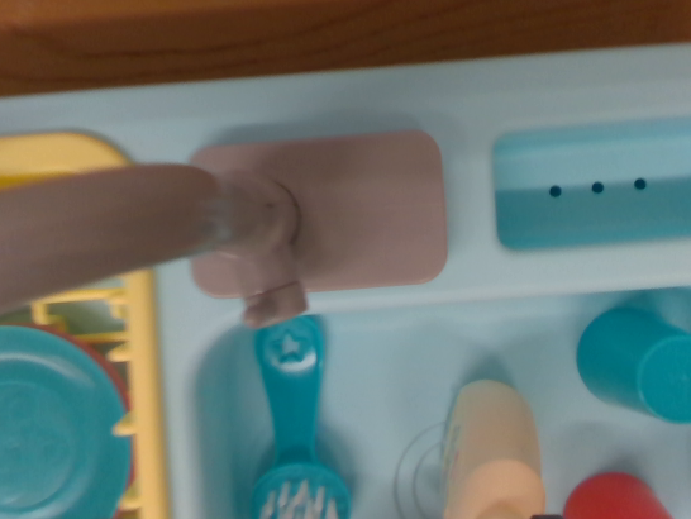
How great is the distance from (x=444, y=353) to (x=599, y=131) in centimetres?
10.8

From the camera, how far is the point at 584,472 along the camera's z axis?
0.322 metres

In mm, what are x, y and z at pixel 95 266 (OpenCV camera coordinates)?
(-38, 1, 116)

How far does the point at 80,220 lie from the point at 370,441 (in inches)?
9.13

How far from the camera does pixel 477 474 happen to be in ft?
0.824

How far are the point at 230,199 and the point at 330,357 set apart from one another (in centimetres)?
17.4

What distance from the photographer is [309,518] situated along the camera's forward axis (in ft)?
0.978

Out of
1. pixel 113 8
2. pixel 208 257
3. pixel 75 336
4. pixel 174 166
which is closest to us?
pixel 174 166

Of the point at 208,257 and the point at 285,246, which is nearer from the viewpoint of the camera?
the point at 285,246

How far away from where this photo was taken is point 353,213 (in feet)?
0.797

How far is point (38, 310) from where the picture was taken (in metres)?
0.297

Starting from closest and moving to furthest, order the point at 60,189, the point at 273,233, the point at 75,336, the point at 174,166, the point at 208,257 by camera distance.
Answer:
the point at 60,189, the point at 174,166, the point at 273,233, the point at 208,257, the point at 75,336

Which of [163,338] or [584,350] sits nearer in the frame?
[163,338]

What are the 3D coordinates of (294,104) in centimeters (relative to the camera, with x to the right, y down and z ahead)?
(-1.7, -5.1, 25.7)

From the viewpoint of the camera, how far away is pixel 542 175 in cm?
30.0

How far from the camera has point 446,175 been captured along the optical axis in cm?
25.8

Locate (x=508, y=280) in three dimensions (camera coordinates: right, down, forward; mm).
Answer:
(54, 7, 259)

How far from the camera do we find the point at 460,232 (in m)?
0.258

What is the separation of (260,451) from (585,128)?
0.584 feet

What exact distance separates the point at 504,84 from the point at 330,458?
16.6cm

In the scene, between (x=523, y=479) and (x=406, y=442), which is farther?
(x=406, y=442)

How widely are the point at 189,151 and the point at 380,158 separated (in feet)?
0.216

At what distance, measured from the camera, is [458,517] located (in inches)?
9.96
